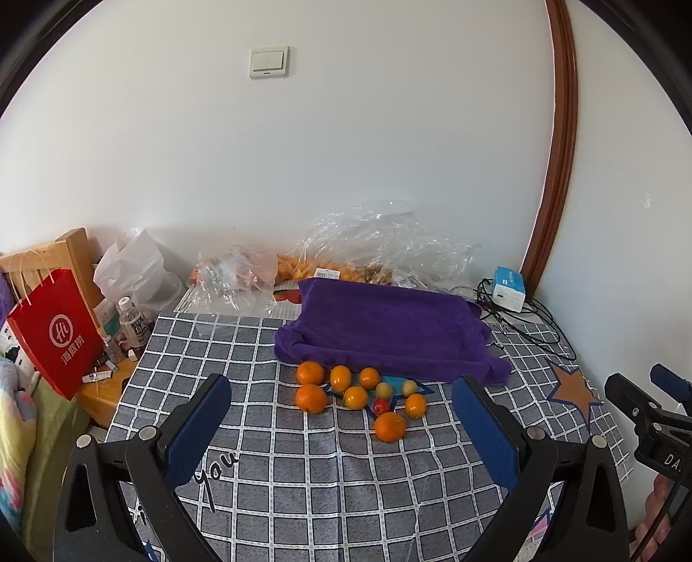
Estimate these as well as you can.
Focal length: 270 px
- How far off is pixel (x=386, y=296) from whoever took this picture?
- 55.8 cm.
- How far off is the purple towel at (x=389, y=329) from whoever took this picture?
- 49.8 cm.
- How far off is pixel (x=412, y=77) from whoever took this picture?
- 44.0 cm.
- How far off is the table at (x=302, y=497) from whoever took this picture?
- 23.7 cm.
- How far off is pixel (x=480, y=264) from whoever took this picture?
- 71.3 cm.
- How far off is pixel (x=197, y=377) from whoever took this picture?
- 35.9 cm.
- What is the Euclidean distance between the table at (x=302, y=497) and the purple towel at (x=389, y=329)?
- 33.8 cm.
